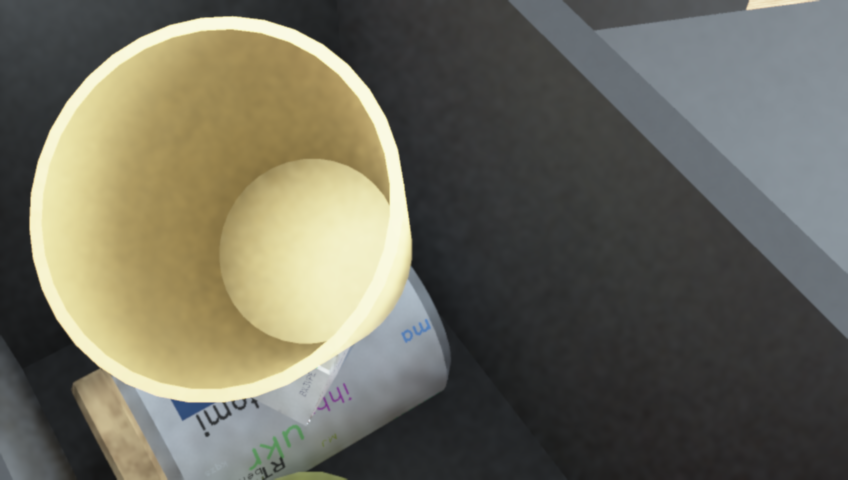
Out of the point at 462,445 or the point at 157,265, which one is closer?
the point at 157,265

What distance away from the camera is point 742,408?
30.5 centimetres

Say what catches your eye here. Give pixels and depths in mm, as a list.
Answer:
- cup (220, 211): 334 mm

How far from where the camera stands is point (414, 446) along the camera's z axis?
1.532 feet

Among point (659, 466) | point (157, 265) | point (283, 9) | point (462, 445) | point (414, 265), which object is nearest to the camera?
point (157, 265)

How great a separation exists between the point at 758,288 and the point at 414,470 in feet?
0.741

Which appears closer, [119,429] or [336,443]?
[119,429]

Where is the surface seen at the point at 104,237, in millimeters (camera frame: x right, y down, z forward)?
(-83, -1, 281)

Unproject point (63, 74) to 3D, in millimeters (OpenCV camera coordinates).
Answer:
(-127, -58, 380)

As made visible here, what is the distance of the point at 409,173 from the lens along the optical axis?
452mm

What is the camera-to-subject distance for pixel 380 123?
24.7 centimetres

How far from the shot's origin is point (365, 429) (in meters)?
0.427

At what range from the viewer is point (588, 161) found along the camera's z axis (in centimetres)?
31.6

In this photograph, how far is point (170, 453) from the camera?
385 millimetres

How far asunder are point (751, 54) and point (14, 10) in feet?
1.338

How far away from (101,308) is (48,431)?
19.2 cm

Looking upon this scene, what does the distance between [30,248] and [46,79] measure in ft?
0.282

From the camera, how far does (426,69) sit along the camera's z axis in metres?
0.387
